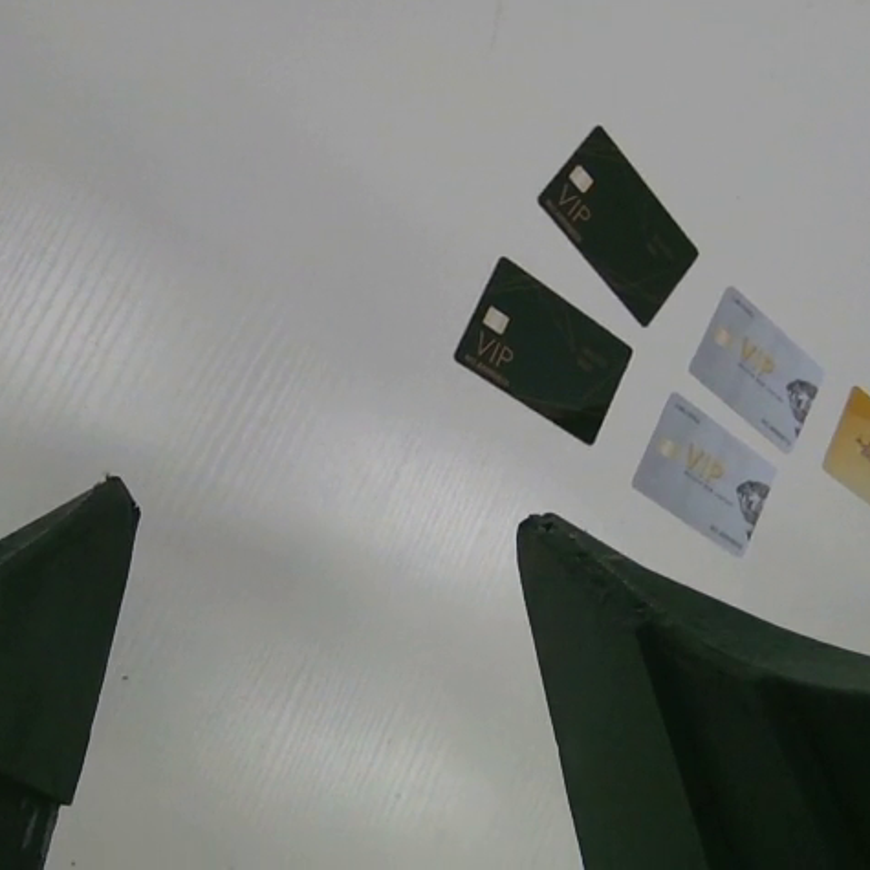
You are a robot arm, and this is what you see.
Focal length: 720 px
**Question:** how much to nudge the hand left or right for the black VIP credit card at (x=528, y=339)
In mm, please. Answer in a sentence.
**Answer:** The side-to-side move that centers the gripper on the black VIP credit card at (x=528, y=339) is 87 millimeters to the right.

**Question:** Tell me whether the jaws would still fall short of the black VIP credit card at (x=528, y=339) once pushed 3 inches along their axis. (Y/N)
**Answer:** Y.

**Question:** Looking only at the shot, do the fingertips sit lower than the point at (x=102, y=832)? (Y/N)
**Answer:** N.

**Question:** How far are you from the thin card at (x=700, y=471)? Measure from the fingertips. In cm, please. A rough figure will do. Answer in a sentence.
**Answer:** The gap from the gripper tips to the thin card at (x=700, y=471) is around 28 centimeters.

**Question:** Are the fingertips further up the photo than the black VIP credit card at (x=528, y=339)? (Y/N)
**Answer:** N.

